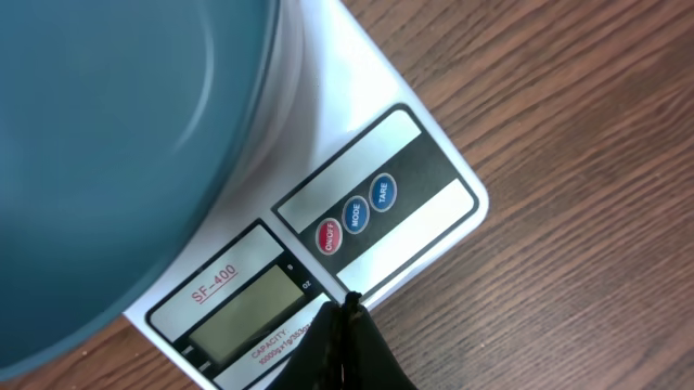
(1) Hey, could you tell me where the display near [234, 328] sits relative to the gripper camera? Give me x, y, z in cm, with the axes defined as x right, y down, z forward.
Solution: (-4.9, 5.7, 15.1)
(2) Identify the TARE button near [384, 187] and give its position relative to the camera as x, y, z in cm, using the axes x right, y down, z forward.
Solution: (1.5, -0.3, 14.3)
